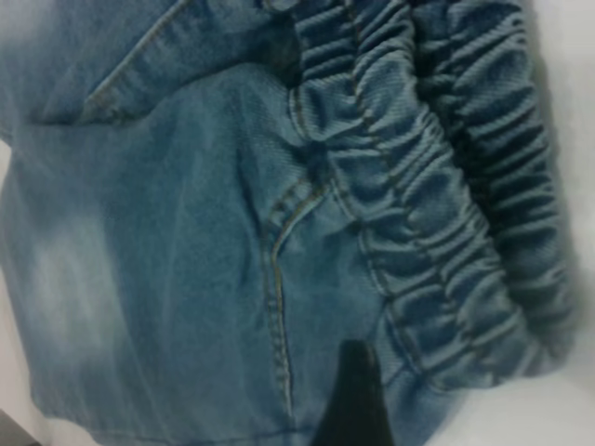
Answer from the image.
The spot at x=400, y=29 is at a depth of 6 in.
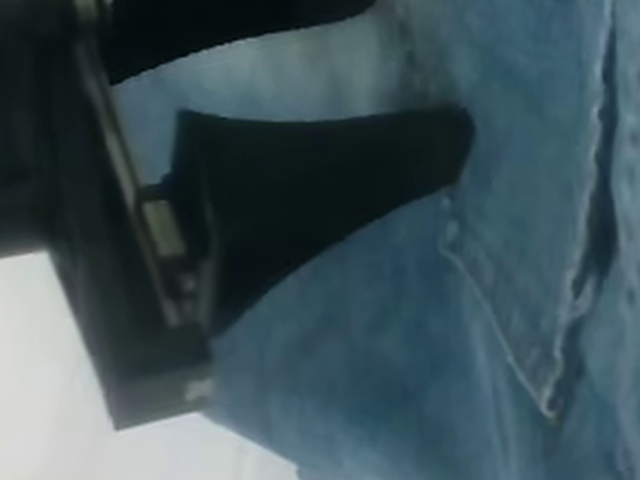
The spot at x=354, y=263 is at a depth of 13 in.
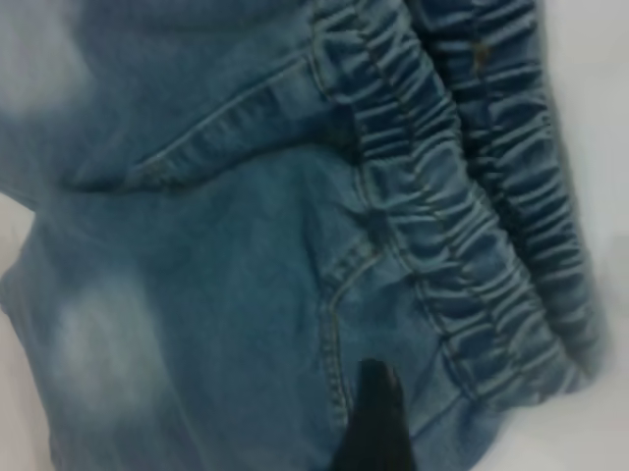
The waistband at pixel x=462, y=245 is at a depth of 8 in.
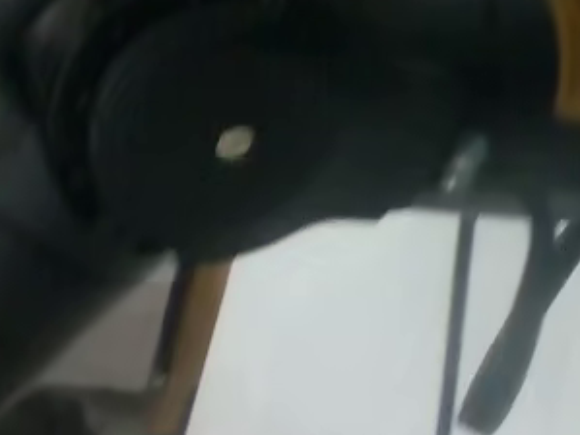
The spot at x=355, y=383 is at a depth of 27 in.
